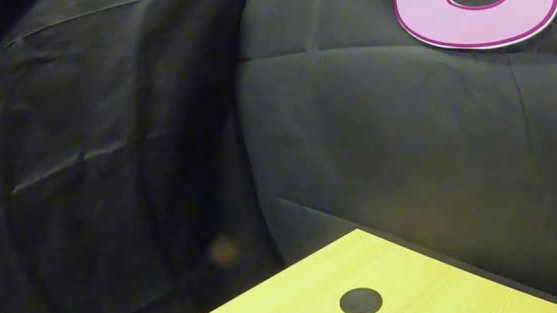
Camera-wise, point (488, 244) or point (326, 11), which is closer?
point (488, 244)
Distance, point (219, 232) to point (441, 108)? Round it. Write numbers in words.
seventy centimetres
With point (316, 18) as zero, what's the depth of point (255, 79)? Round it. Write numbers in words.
eighteen centimetres
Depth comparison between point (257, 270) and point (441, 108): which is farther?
point (257, 270)
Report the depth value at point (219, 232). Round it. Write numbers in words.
ninety-three centimetres
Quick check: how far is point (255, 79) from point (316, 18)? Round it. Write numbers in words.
twenty-five centimetres
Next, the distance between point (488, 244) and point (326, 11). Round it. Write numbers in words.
sixty centimetres
